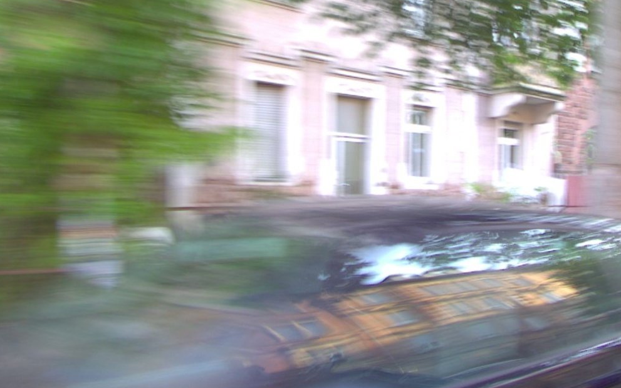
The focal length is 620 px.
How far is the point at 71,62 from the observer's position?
4.85 m

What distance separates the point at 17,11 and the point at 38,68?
0.64 m

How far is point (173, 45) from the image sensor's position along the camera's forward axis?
4714mm

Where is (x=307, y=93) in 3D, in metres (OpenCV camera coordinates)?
(-0.03, -2.04, 13.21)

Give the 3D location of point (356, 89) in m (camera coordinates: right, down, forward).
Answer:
(1.08, -2.26, 14.01)

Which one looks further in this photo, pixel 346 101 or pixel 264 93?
pixel 346 101

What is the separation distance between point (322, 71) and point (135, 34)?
9005 mm

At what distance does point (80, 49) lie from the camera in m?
4.76

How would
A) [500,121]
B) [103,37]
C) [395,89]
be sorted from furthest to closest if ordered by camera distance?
[500,121], [395,89], [103,37]

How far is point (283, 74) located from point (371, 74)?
7.70 feet

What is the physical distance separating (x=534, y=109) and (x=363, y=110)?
656 cm

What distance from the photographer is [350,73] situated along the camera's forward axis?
45.3 ft

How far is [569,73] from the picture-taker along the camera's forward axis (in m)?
8.60

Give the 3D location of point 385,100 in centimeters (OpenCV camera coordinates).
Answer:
(177, -211, 1451)

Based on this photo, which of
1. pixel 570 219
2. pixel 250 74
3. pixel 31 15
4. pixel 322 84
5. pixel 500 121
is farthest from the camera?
pixel 500 121

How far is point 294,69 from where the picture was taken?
1300cm

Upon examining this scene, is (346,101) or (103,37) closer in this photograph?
(103,37)

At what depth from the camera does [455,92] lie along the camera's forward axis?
15944 mm

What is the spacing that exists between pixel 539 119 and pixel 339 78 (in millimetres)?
7557

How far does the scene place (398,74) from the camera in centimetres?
1478

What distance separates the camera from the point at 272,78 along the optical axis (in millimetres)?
12733

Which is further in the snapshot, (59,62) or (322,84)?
(322,84)

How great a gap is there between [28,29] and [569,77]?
7069mm
